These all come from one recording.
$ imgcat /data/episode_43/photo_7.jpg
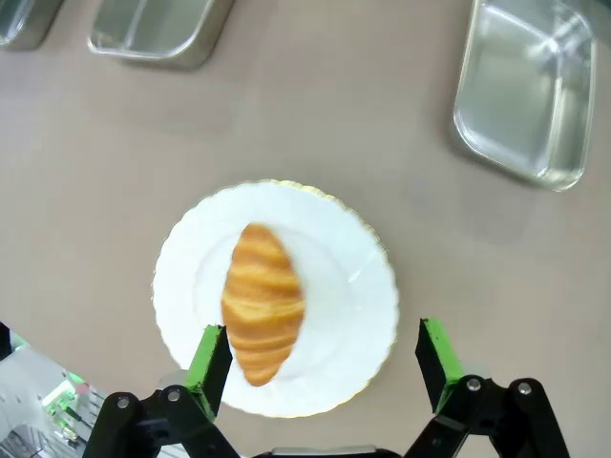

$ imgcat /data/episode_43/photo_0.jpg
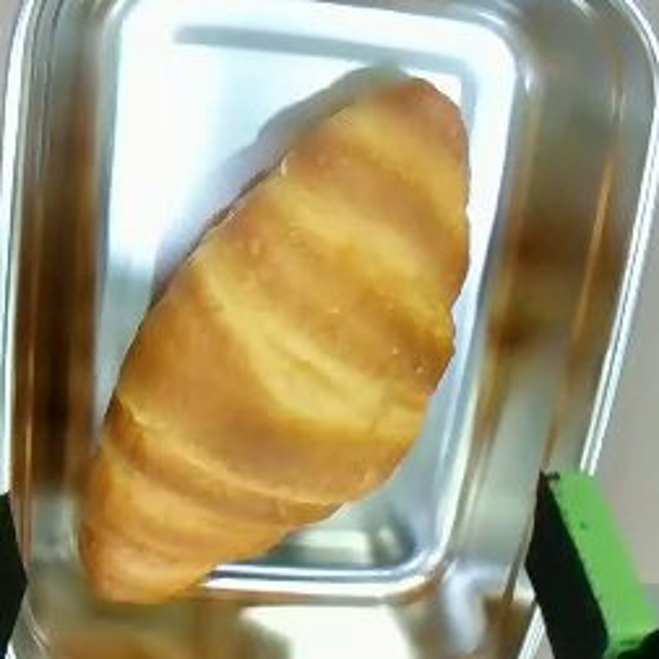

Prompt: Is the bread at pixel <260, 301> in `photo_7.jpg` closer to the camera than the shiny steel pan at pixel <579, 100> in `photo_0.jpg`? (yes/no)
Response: No.

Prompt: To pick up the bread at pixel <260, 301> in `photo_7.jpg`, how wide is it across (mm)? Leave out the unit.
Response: 69

